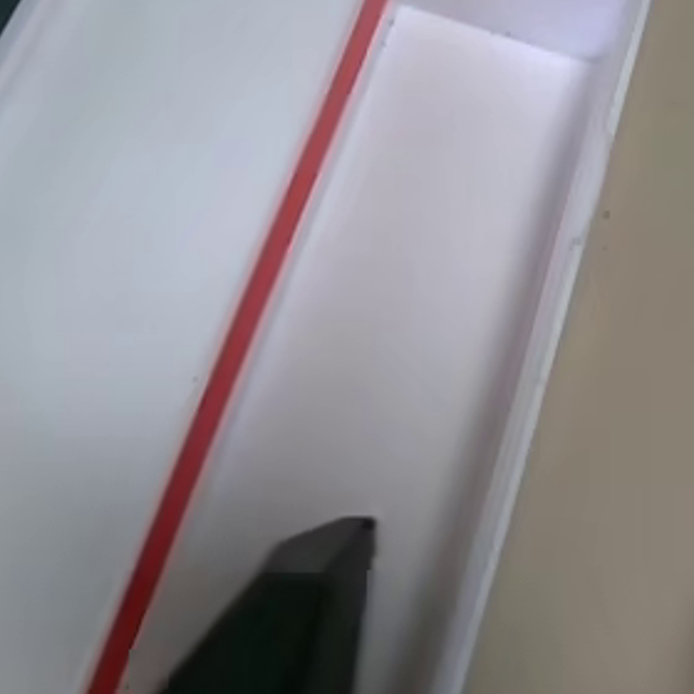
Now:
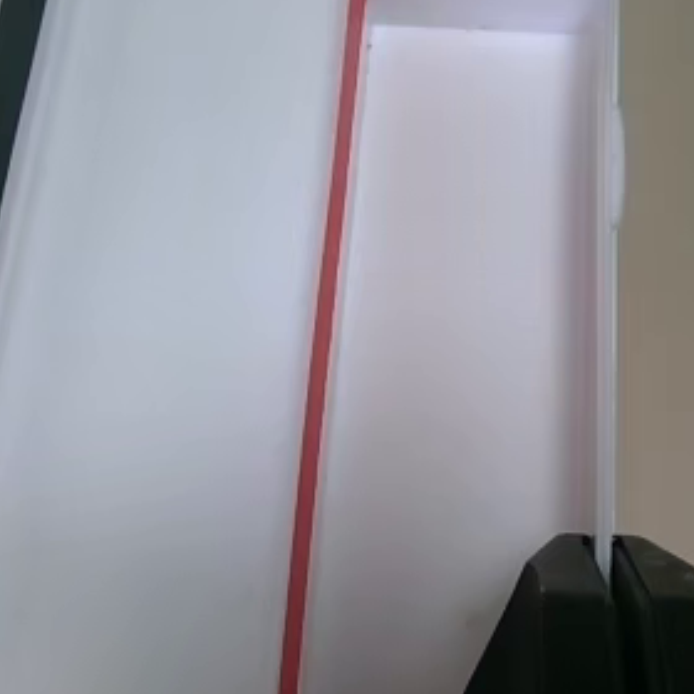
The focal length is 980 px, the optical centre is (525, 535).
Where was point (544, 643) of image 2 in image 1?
on the gripper
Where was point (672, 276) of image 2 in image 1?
out of view
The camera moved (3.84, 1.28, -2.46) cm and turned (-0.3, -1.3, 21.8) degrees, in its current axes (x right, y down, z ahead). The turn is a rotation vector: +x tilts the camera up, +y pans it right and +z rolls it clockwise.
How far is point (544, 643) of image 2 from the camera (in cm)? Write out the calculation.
Match in image 1: it moves with the camera, so can't triangulate
Depth ≈ 9.6 cm
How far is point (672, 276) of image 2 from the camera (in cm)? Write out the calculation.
Match in image 1: out of view, so can't triangulate
Depth ≈ 16.4 cm
